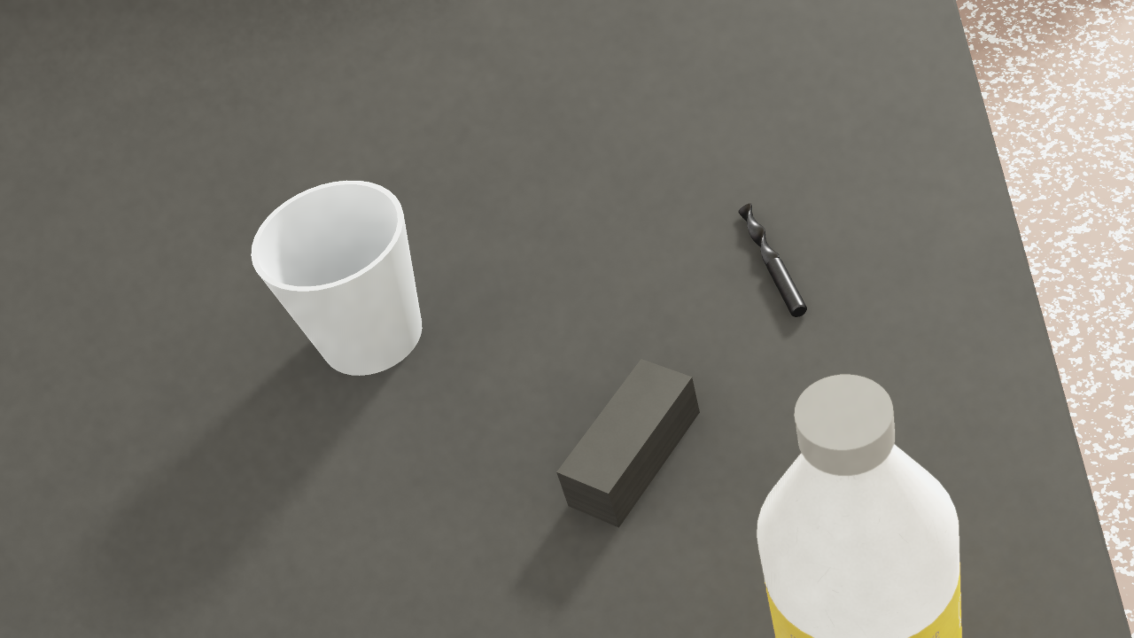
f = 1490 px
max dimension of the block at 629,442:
8.2 centimetres
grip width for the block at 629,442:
3.9 centimetres
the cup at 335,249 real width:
10.2 centimetres
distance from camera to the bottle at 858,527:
47.0 centimetres
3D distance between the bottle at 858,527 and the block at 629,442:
23.7 centimetres
